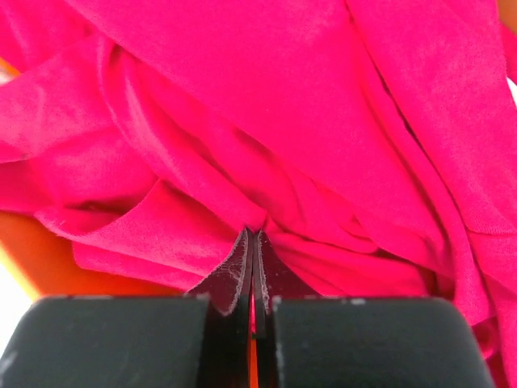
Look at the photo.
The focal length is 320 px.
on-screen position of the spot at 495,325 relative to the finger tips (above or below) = below
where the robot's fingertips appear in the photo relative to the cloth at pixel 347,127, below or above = below
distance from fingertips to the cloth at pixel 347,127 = 6.5 cm
